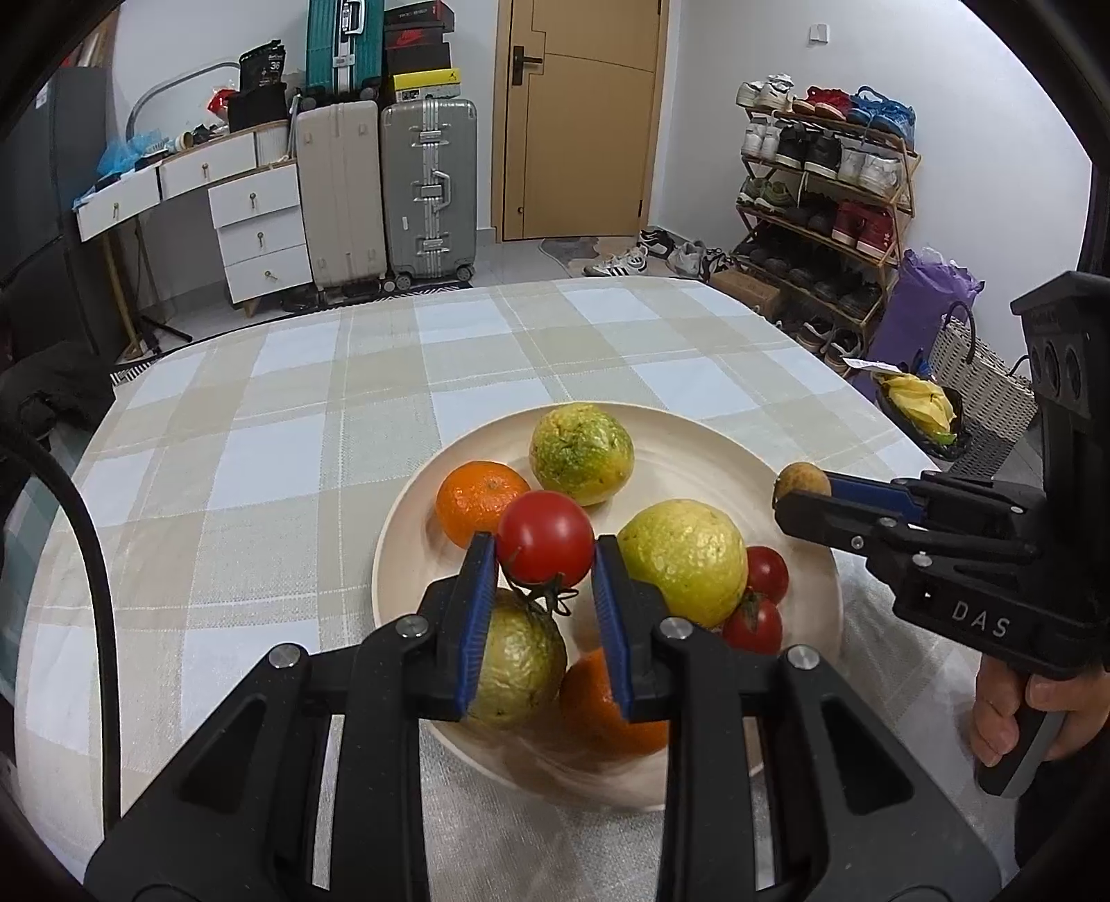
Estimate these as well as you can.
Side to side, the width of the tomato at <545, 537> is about 0.028 m.
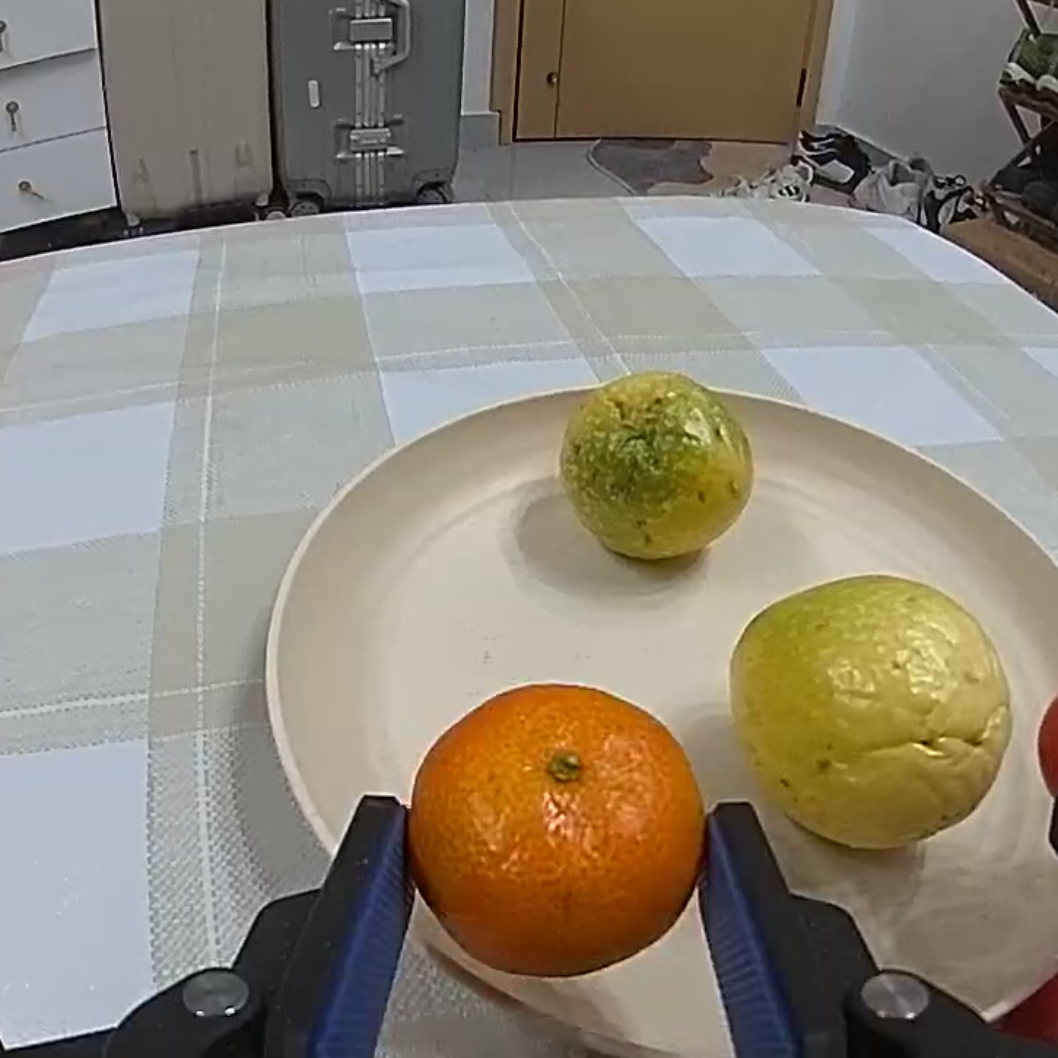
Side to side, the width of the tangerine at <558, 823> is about 0.039 m.
